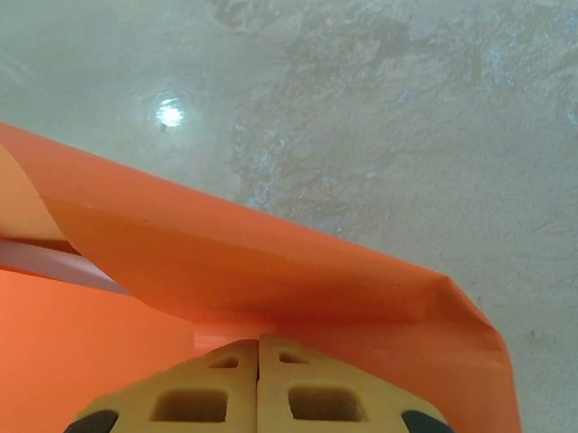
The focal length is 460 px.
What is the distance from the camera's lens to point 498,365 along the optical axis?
0.277ft

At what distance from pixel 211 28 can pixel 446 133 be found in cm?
20.0

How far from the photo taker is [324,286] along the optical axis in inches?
3.21

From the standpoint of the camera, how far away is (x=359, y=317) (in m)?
0.090

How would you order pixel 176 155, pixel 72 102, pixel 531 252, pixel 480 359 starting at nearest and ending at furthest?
pixel 480 359, pixel 531 252, pixel 176 155, pixel 72 102

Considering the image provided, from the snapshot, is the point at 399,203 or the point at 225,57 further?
the point at 225,57

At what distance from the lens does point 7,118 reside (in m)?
0.395

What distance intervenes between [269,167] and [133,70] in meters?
0.162

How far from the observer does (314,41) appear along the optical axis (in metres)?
0.309

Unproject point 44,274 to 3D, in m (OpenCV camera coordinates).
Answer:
(-0.068, 0.016, 0.122)

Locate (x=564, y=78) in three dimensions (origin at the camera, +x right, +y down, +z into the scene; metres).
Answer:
(0.146, -0.074, 0.247)

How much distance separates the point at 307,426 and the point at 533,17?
28.2cm

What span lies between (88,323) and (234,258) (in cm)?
6.3

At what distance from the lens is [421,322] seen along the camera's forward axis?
0.089 metres

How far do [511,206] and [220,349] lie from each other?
0.196m

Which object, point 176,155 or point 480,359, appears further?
point 176,155

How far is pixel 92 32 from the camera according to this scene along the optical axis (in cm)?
39.5

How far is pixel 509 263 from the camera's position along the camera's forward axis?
227 millimetres

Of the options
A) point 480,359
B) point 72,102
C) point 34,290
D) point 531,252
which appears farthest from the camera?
point 72,102

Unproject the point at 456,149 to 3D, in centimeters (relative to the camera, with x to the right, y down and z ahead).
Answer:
(9.1, -3.7, 25.3)

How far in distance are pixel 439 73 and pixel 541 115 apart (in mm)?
60

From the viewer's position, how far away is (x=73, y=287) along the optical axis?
0.121m
